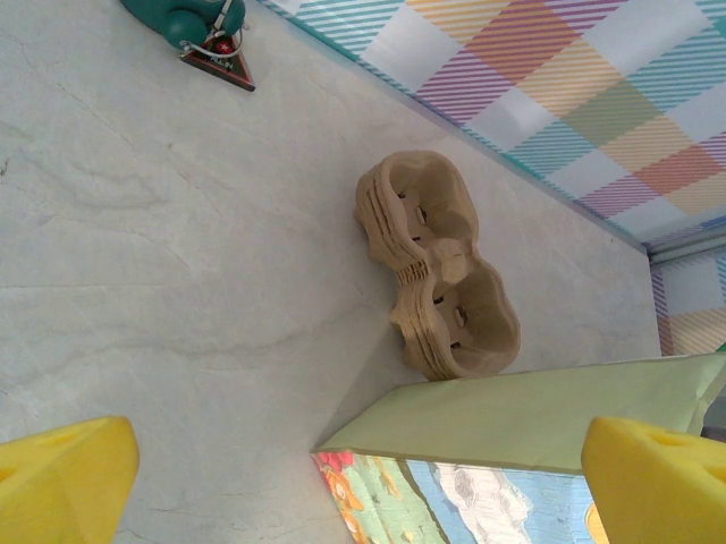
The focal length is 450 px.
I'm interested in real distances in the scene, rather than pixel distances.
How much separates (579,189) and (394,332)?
0.464 m

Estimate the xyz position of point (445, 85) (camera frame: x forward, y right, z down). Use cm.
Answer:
(56.1, 11.2, -23.8)

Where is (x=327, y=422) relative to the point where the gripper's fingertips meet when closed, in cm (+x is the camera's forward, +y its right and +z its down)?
(28.5, -2.6, 9.1)

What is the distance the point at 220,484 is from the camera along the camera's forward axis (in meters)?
0.320

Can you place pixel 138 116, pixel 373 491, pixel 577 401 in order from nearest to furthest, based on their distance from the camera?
pixel 577 401, pixel 373 491, pixel 138 116

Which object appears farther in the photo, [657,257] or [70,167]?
[657,257]

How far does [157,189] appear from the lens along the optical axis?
35.3 cm

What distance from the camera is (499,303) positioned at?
417 mm

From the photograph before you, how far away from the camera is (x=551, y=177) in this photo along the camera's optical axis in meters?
0.695

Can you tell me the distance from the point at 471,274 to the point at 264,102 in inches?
10.24

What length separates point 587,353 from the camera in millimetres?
616

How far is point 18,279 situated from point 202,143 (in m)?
0.175

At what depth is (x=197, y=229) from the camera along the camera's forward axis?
362 mm

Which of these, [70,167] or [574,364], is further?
[574,364]

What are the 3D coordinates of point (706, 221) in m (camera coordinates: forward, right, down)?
(0.759, 0.602, -0.089)

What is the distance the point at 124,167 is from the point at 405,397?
295mm

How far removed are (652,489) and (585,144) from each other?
0.654 m

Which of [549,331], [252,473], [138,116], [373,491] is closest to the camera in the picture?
[373,491]

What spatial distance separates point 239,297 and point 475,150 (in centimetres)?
39.4

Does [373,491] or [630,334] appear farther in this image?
[630,334]

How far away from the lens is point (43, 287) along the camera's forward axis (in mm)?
293

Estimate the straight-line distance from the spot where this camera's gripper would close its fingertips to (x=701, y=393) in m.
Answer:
0.189

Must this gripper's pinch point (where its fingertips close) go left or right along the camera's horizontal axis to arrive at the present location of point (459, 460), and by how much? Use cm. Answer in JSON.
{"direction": "right", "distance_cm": 5.4}

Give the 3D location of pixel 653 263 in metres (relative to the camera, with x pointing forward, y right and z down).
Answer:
(0.845, 0.569, -0.019)

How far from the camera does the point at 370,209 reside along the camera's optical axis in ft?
1.290

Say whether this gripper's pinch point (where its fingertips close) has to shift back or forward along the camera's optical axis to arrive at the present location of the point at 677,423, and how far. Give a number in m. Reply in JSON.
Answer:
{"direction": "forward", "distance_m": 0.093}

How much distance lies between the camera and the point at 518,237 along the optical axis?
60.1cm
